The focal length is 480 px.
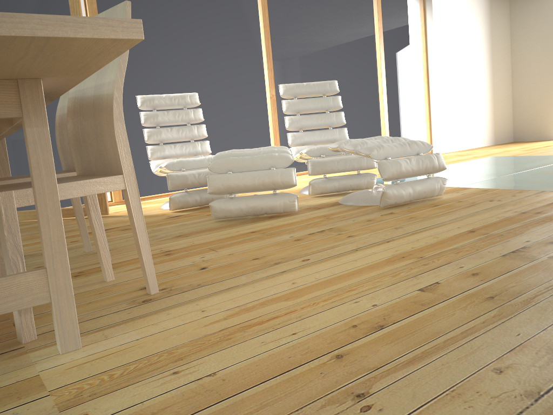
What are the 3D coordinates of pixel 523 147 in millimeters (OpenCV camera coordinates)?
(3553, -661, 6900)

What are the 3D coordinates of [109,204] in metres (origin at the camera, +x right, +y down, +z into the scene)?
(-1.54, 0.11, 4.42)

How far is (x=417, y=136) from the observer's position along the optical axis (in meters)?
7.00

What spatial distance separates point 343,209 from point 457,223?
84 centimetres

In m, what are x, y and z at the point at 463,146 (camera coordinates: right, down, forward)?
(2.91, -0.73, 7.43)

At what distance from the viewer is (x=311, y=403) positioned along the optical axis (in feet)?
3.08

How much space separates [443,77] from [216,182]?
17.0 feet

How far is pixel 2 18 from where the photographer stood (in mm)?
751

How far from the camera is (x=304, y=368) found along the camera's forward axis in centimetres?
108

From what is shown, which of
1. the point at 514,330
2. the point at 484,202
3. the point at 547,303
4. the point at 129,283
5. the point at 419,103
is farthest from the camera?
the point at 419,103

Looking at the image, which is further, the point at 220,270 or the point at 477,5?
the point at 477,5

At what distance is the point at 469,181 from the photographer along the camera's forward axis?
152 inches

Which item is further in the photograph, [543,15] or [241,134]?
[543,15]

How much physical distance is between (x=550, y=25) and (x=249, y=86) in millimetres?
5359

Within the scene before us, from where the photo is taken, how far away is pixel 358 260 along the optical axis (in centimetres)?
190

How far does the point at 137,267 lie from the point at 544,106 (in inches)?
306

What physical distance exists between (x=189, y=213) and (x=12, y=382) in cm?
241

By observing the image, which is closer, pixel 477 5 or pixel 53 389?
pixel 53 389

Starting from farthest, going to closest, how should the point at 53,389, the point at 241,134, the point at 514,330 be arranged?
the point at 241,134
the point at 514,330
the point at 53,389

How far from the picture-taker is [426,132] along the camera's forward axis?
712 centimetres

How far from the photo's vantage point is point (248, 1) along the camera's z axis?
17.1 feet

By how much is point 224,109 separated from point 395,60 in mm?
2855

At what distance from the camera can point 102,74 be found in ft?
5.44
